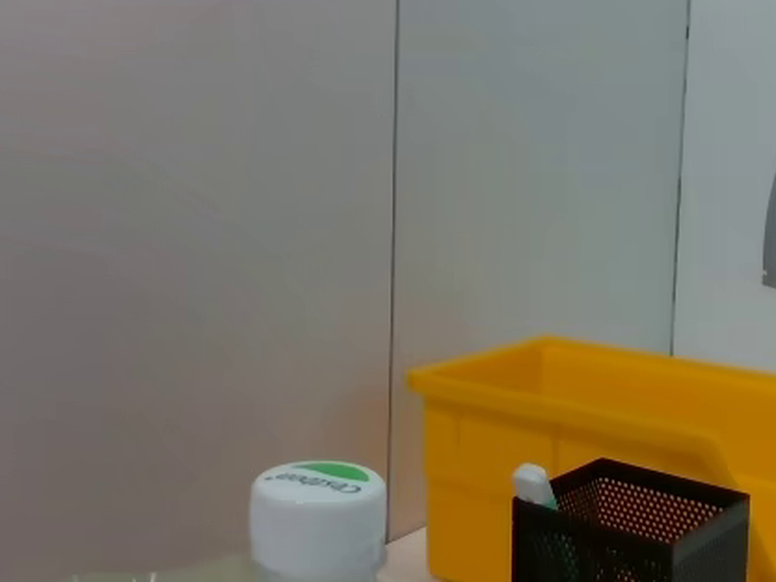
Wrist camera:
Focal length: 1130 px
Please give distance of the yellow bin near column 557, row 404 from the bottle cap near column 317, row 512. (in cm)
About 32.3 cm
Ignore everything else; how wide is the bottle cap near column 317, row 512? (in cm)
About 3.0 cm
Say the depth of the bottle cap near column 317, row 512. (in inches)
About 9.7 in
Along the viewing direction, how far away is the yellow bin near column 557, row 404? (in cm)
About 55.9 cm
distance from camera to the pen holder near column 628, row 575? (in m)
About 0.426 m
